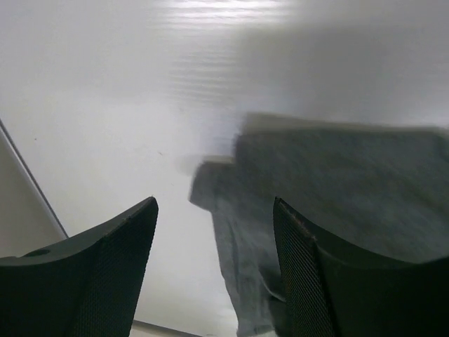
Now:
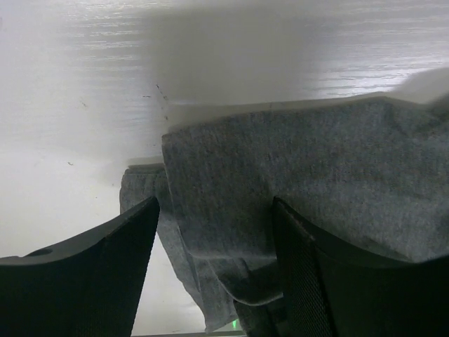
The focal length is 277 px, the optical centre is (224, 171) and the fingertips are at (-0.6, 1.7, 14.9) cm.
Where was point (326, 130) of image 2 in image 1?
[378, 152]
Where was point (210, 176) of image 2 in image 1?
[270, 176]
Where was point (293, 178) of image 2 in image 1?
[345, 192]
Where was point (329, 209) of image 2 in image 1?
[376, 227]
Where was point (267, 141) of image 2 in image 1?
[323, 154]
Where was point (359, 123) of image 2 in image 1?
[409, 151]
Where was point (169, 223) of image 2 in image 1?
[224, 216]
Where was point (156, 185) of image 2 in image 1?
[221, 180]
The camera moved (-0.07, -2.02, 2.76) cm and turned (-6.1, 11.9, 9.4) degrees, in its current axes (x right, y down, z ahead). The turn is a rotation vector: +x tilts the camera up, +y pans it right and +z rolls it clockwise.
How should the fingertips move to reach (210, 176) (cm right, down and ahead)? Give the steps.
In image 1: (270, 176)
Lens distortion: small
Corrected for the turn = (270, 176) rotated by (6.1, -11.9, -9.4) degrees = (210, 144)
Shift in y = 144 - 176 = -32 px
Pixels from centre = 144 - 171 = -27 px
Depth = (focal length × move down - pixels from centre × move ahead) / shift = (277 × (-2.02) - (-27) × 2.76) / (-32) = (-559.54 - (-74.52)) / (-32) = -485.02 / (-32) = 15.2 cm
Right of the camera = (x - centre x) × depth / focal length = (210 - 224) × 15.2 / 277 = -0.8 cm
Down from the camera = (y - centre y) × depth / focal length = (176 - 171) × 15.2 / 277 = 0.3 cm
Offset = (right, down, depth) - fingertips = (-0.8, 0.3, 15.2) - (-0.6, 1.7, 14.9) = (-0.2, -1.4, 0.3) cm
If I closed now, would that point be between the fingertips? maybe
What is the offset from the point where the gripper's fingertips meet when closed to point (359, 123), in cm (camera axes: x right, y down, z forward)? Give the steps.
In image 1: (409, 151)
Lens distortion: too large to triangulate
Depth ≈ 14.1 cm
Right of the camera = (x - centre x) × depth / focal length = (359 - 224) × 14.1 / 277 = 6.9 cm
Down from the camera = (y - centre y) × depth / focal length = (123 - 171) × 14.1 / 277 = -2.4 cm
Offset = (right, down, depth) - fingertips = (6.9, -2.4, 14.1) - (-0.6, 1.7, 14.9) = (7.5, -4.1, -0.8) cm
If I closed now, would that point be between the fingertips? no
